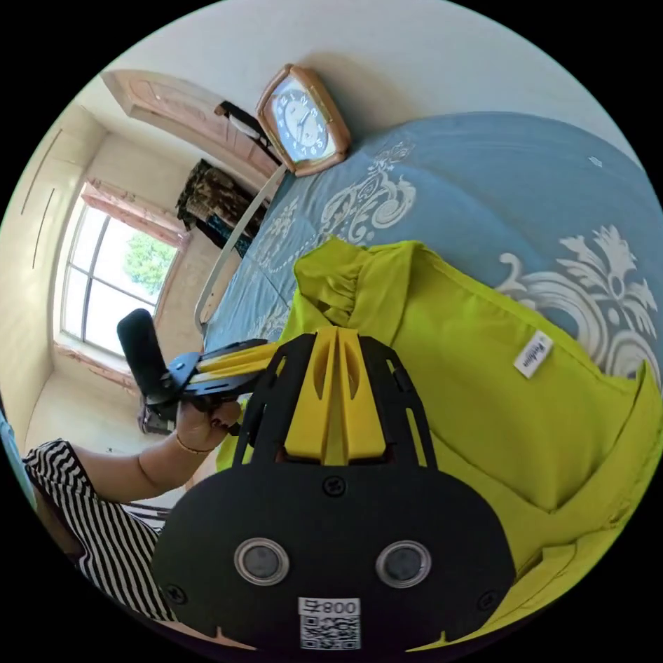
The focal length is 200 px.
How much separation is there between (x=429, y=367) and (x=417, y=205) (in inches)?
7.64

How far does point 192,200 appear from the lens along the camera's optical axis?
4.087 ft

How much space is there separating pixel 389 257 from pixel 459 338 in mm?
92

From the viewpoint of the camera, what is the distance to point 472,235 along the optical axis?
14.3 centimetres

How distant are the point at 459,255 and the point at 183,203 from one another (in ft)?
7.08

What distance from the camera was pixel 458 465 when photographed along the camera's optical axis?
0.322 feet

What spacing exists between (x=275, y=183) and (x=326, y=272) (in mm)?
701

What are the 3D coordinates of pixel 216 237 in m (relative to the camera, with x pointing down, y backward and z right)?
(-1.041, -1.834, -1.275)

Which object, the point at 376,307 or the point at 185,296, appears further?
the point at 185,296

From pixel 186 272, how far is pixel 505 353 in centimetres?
297.4

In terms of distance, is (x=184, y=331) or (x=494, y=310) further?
(x=184, y=331)

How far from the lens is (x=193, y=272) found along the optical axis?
216.6 cm

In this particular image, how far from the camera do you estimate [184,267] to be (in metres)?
2.07

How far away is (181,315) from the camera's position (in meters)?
2.34

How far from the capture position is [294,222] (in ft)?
1.51

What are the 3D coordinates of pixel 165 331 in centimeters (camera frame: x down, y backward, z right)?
(-0.7, -229.3, -246.0)

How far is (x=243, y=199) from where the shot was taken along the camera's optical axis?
55.85 inches

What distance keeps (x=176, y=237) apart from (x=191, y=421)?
2670 millimetres

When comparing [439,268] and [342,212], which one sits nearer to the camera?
[439,268]

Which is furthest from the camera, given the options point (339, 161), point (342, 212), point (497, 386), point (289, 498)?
point (339, 161)

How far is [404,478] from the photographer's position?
4.5cm

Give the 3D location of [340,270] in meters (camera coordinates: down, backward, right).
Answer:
(-0.064, -0.200, 0.010)

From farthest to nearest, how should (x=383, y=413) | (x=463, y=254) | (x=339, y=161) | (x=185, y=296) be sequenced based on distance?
(x=185, y=296)
(x=339, y=161)
(x=463, y=254)
(x=383, y=413)
